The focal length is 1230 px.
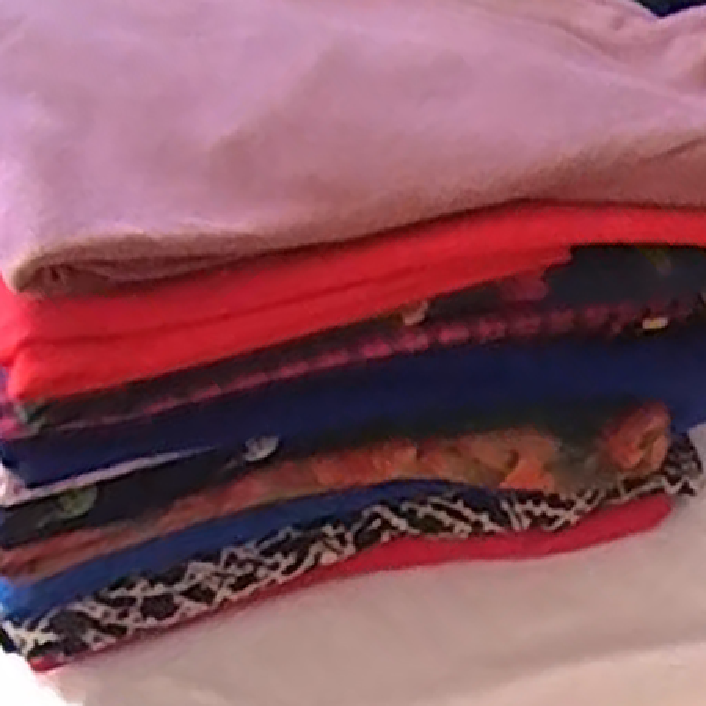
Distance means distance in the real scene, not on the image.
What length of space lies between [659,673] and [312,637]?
136mm

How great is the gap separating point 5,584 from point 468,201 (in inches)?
8.52

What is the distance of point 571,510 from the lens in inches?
19.93

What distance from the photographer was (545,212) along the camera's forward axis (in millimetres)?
419

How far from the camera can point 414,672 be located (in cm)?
46.6

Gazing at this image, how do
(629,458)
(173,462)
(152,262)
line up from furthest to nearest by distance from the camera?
1. (629,458)
2. (173,462)
3. (152,262)

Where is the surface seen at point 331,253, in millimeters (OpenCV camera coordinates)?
(-6, -32, 401)

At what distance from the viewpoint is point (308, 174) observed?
40.1 centimetres

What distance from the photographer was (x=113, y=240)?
37.5 centimetres

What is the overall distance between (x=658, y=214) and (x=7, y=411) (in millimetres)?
227

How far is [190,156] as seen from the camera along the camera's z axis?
0.402 metres

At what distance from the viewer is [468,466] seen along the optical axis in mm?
470

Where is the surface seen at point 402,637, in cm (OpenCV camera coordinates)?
(1.9, 11.1, 47.8)

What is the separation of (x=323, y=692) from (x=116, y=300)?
173 millimetres

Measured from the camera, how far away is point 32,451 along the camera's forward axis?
41.0cm

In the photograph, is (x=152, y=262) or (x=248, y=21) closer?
(x=152, y=262)

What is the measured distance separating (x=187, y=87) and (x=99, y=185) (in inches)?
2.05

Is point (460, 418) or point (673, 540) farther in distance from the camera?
point (673, 540)

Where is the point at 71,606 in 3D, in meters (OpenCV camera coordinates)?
(-0.102, 0.092, 0.459)

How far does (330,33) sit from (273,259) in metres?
0.108

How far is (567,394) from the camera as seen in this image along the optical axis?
0.473 meters

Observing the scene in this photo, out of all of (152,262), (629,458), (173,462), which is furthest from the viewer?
(629,458)

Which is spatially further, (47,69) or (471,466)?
(471,466)
